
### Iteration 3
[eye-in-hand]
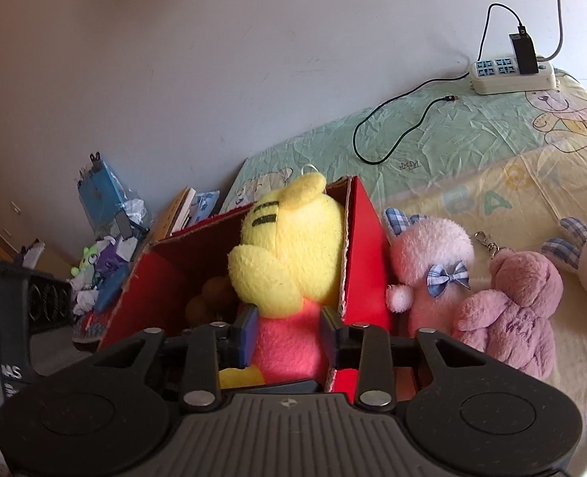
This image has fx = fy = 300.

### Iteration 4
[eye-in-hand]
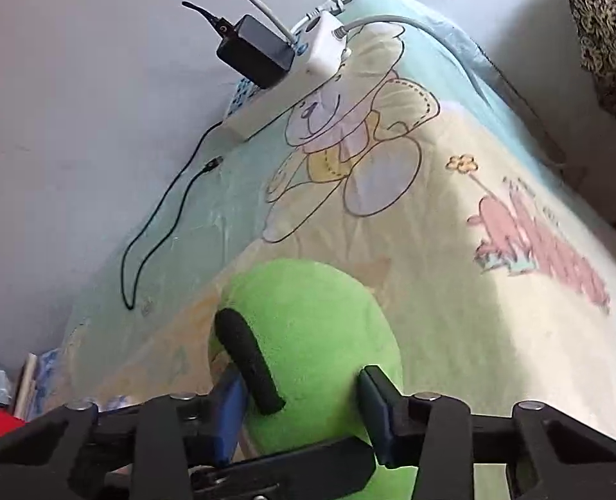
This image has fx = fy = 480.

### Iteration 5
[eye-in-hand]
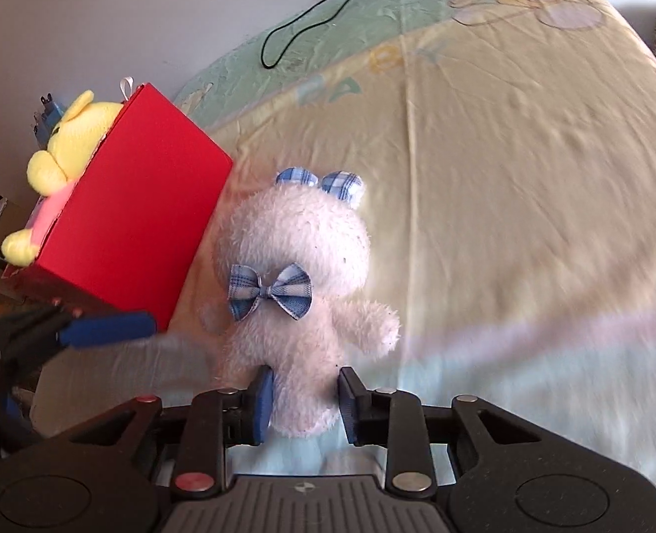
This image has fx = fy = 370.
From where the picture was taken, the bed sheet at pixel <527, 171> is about 182 mm away.
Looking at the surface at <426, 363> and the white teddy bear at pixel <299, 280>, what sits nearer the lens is the white teddy bear at pixel <299, 280>.
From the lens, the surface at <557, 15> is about 224 mm away.
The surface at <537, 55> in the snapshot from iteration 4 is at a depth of 570 mm.
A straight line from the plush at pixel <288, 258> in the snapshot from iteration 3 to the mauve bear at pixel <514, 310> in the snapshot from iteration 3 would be 167 mm long.
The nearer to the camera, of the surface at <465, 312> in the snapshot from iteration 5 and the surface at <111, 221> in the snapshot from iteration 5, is the surface at <465, 312> in the snapshot from iteration 5.
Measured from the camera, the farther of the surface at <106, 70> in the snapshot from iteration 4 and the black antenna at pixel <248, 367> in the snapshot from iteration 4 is the surface at <106, 70> in the snapshot from iteration 4.
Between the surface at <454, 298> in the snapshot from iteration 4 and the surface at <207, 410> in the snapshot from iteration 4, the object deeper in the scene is the surface at <454, 298> in the snapshot from iteration 4.
